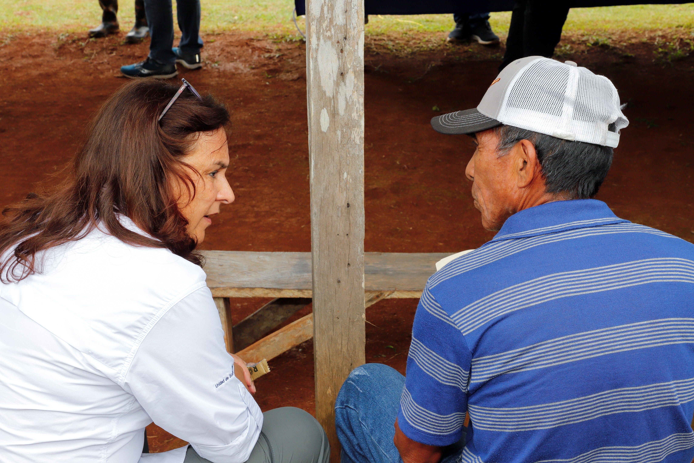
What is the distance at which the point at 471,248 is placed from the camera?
380 centimetres

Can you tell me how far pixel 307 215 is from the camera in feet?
14.4

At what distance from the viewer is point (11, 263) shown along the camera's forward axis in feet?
4.08

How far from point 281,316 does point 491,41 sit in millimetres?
7316

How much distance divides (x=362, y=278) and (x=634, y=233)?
92 centimetres

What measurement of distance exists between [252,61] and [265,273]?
6.17m

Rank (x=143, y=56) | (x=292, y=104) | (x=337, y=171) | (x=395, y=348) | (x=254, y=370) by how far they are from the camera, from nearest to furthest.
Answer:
(x=337, y=171) → (x=254, y=370) → (x=395, y=348) → (x=292, y=104) → (x=143, y=56)

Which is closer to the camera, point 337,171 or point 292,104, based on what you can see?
point 337,171

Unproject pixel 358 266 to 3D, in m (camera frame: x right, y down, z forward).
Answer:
(0.04, 0.12, 1.84)

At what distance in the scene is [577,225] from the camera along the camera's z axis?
114cm

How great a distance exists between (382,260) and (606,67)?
6.53m

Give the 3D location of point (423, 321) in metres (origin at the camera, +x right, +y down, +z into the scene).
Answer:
(0.16, 0.19, 1.15)

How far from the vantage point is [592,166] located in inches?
48.6

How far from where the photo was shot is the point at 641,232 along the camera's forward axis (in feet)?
3.76

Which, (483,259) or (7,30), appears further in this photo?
(7,30)

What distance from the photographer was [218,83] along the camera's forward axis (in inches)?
280

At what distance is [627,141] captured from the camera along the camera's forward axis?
5523 mm

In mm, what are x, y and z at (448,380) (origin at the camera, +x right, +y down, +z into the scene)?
(211, 308, 1139)

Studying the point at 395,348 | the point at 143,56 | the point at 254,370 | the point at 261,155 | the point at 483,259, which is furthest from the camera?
the point at 143,56

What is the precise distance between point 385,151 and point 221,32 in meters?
5.11

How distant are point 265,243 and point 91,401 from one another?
2793 millimetres

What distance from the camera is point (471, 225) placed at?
13.8 feet
